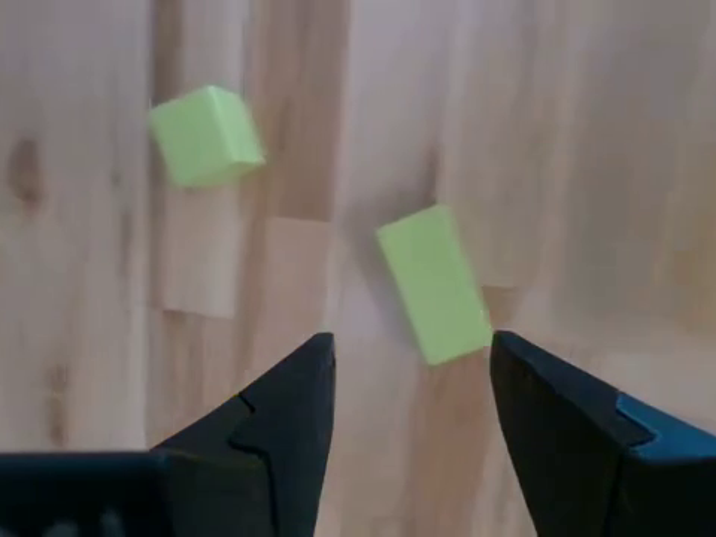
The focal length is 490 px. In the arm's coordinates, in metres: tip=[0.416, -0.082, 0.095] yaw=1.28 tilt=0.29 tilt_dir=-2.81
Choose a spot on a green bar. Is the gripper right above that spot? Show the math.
Green bar: at (434, 284)
Going straight down, the gripper lands at: (437, 290)
Error right in the picture ≈ -0.001 m
Error up in the picture ≈ 0.003 m
Picture right, in the arm's axes = (cos(yaw), sin(yaw)) = (cos(1.28), sin(1.28)) = (0.287, 0.958)
Picture up, in the arm's axes = (-sin(yaw), cos(yaw)) = (-0.958, 0.287)
Move = error right * picture right + error up * picture up = -0.001 * (0.287, 0.958) + 0.003 * (-0.958, 0.287) = (-0.003, 0.000) m
Target = tip + move = (0.416, -0.082) + (-0.003, 0.000) = (0.413, -0.082) m
Length of the move = sqrt((-0.003)^2 + 0.000^2) = 0.003 m
Lined up (within 0.02 m)? 0.003 < 0.02, so yes
